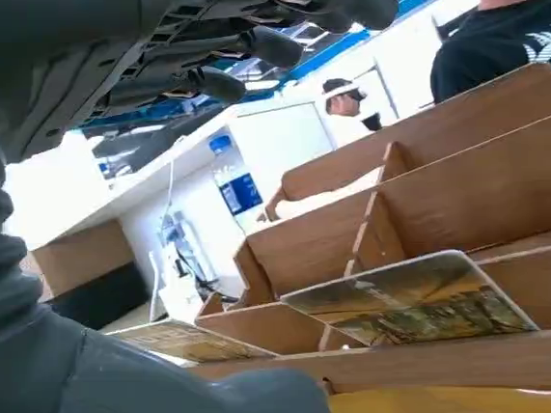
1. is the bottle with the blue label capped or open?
capped
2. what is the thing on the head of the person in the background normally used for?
it's a cap, normally worn to shade the face or cover the head.
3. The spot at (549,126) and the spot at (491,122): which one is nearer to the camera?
the spot at (549,126)
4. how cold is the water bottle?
i can't tell its temperature from a photo.
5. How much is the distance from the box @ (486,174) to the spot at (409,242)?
about 5.8 cm
